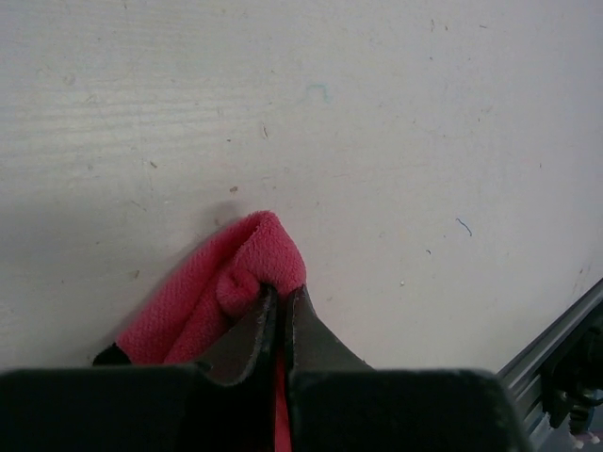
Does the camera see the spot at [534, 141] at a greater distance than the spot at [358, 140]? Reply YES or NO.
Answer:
YES
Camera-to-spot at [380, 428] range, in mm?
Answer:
30 millimetres
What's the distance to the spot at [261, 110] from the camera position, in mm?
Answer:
159 millimetres
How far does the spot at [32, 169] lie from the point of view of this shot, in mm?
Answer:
112 millimetres
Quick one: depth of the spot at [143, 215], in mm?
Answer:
132 millimetres
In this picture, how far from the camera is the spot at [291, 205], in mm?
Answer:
171 millimetres
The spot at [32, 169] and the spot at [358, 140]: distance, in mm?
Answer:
141 millimetres
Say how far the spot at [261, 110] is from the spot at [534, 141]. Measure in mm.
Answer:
275 millimetres
